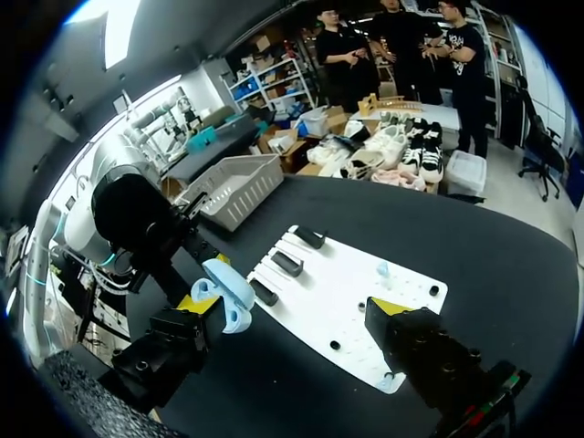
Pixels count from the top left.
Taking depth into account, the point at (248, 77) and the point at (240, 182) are 13 feet apart.
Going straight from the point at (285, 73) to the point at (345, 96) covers 7 feet.
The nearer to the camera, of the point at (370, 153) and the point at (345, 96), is the point at (370, 153).
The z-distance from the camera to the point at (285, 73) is 9 feet.
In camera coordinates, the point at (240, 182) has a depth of 2 feet.
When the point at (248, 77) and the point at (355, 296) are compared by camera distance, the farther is the point at (248, 77).
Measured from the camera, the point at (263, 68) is 9 feet away.
